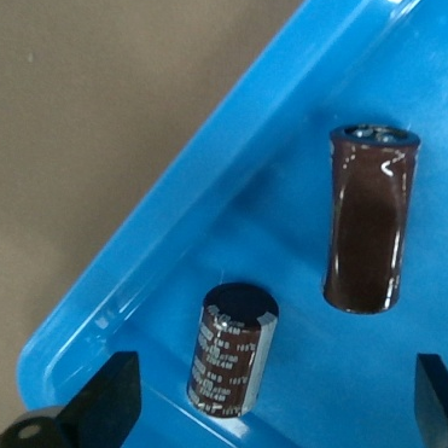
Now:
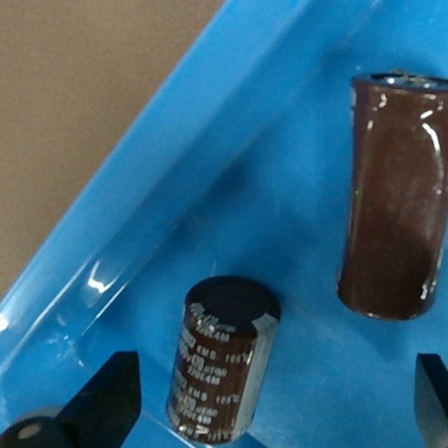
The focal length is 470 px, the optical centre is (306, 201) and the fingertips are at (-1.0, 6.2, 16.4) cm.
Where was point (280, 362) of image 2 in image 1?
[278, 351]
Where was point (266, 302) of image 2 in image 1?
[267, 302]
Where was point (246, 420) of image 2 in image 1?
[253, 398]
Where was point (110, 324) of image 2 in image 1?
[137, 325]
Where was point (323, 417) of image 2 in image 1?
[313, 396]
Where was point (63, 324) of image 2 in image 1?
[99, 326]
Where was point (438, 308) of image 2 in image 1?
[404, 303]
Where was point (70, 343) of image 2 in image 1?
[103, 341]
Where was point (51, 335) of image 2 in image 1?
[88, 335]
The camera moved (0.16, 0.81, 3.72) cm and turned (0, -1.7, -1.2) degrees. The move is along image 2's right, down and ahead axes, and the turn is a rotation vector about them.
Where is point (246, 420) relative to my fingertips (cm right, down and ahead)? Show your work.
In image 1: (253, 398)
Lens distortion: small
Without the rotation = (253, 398) rotated by (0, 1.7, 1.2) degrees = (263, 396)
Parallax in y = 396 - 420 = -24 px
Pixels from centre = 396 - 201 = 195 px
Depth = (focal length * move down - pixels from centre * move ahead) / parallax = (470 * 0.81 - 195 * 3.72) / (-24) = (380.7 - 725.4) / (-24) = -344.7 / (-24) = 14.4 cm
Right of the camera = (x - centre x) * depth / focal length = (246 - 306) * 14.4 / 470 = -1.8 cm
Down from the camera = (y - centre y) * depth / focal length = (420 - 201) * 14.4 / 470 = 6.7 cm
From the fingertips = (right, down, depth) - fingertips = (-1.8, 6.7, 14.4) - (-1.0, 6.2, 16.4) = (-0.8, 0.5, -2.0) cm
If I closed now, would that point be between the fingertips? yes
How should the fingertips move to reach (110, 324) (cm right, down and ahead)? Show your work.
In image 1: (137, 325)
Lens distortion: small
Without the rotation = (137, 325) rotated by (0, 1.7, 1.2) degrees = (150, 320)
Parallax in x = 150 - 110 = 40 px
Pixels from centre = 150 - 306 = -156 px
Depth = (focal length * move right - pixels from centre * move ahead) / parallax = (470 * 0.16 - (-156) * 3.72) / 40 = (75.2 - (-580.32)) / 40 = 655.52 / 40 = 16.4 cm
Right of the camera = (x - centre x) * depth / focal length = (110 - 306) * 16.4 / 470 = -6.8 cm
Down from the camera = (y - centre y) * depth / focal length = (324 - 201) * 16.4 / 470 = 4.3 cm
From the fingertips = (right, down, depth) - fingertips = (-6.8, 4.3, 16.4) - (-1.0, 6.2, 16.4) = (-5.8, -1.9, 0.0) cm
If I closed now, would that point be between the fingertips? no
